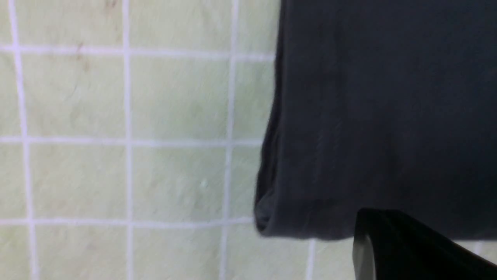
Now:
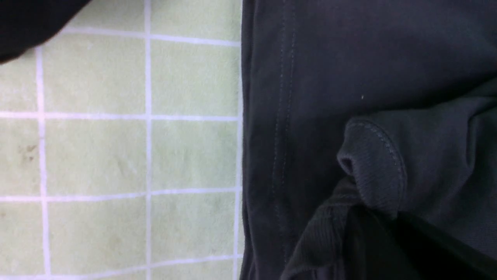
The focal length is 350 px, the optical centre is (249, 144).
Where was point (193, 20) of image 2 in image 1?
out of view
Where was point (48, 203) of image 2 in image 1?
[129, 60]
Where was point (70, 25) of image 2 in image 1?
out of view
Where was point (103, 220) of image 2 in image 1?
[183, 84]
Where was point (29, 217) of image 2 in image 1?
[111, 75]
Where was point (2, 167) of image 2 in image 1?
[83, 17]
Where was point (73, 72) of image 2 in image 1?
out of view
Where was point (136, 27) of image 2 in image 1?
out of view
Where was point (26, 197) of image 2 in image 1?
[107, 52]
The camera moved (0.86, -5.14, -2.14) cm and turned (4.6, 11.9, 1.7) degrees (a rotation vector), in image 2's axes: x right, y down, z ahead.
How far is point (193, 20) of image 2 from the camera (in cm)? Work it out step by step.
Same point in image 1: out of view, so can't triangulate
Depth ≈ 17.5 cm
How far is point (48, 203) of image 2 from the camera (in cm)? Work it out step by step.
Same point in image 1: (129, 60)
Lens distortion: small
With the camera's turn undone = (129, 60) rotated by (-4.6, -11.9, -1.7) degrees = (41, 87)
Disparity in y = 87 − 203 = -116 px
Pixels from centre = 87 − 144 = -57 px
Depth = (focal length × move down − pixels from centre × move ahead) / disparity = (350 × (-5.14) − (-57) × (-2.14)) / (-116) = (-1799 − 121.98) / (-116) = -1920.98 / (-116) = 16.6 cm
